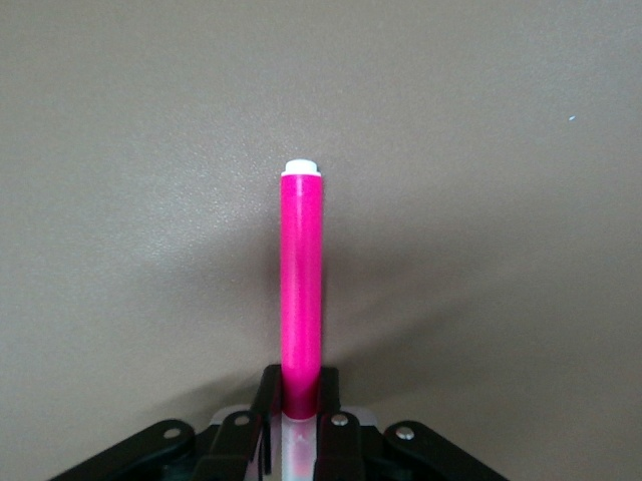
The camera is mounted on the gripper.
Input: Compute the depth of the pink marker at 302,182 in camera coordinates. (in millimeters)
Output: 133
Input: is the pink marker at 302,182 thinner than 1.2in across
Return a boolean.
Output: true
